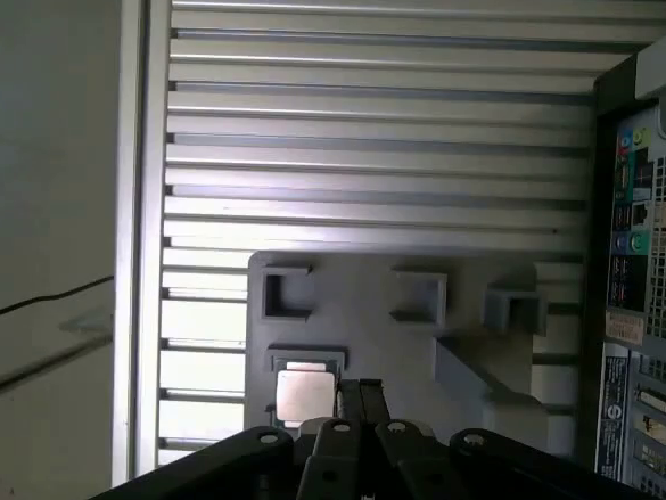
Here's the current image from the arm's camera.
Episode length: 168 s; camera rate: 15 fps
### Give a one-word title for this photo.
Workbench

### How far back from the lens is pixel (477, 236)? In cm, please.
34.6

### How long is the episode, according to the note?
The episode is 168 s long.

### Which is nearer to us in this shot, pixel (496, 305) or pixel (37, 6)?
pixel (496, 305)

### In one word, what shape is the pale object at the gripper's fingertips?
Square

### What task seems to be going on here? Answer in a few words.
Handling a small square part

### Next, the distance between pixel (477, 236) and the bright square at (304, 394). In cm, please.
17.6

